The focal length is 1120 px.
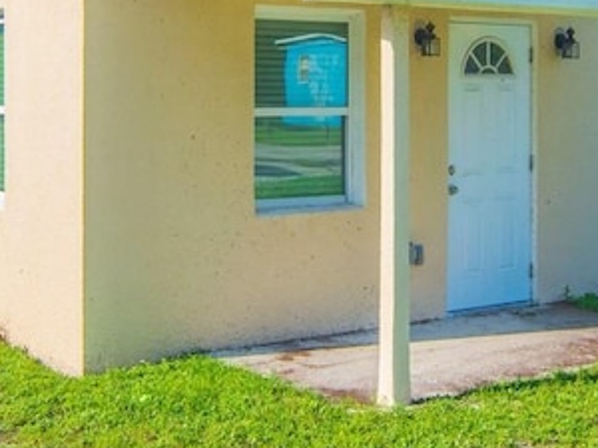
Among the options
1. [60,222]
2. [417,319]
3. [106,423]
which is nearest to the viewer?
[106,423]

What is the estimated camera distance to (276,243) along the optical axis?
25.4ft

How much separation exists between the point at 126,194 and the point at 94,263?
0.48 meters

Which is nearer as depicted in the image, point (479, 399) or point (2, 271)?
point (479, 399)

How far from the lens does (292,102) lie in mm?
7892

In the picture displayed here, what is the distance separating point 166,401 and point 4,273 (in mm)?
2265

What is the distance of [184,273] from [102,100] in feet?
4.15

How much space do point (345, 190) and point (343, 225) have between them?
0.34 m

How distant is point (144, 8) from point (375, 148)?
2074 mm

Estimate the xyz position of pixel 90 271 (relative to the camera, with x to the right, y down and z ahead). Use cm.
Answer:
(-129, 29, 700)

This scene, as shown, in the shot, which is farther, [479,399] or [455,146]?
[455,146]

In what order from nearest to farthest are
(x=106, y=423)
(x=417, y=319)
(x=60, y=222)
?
(x=106, y=423) < (x=60, y=222) < (x=417, y=319)

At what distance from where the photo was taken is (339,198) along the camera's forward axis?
823 centimetres

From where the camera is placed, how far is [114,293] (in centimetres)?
710

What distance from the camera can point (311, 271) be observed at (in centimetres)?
794

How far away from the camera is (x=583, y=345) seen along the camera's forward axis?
7820 millimetres

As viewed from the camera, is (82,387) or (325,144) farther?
(325,144)

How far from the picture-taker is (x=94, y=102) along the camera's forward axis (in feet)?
22.8

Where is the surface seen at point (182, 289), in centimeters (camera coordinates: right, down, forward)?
(-76, 43, 739)

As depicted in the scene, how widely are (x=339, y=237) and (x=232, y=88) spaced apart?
4.43ft

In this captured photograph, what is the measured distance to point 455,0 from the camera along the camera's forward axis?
19.6 ft

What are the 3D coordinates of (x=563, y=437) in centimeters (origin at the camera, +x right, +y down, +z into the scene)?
(131, 106, 566)

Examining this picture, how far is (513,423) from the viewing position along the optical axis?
5883 mm
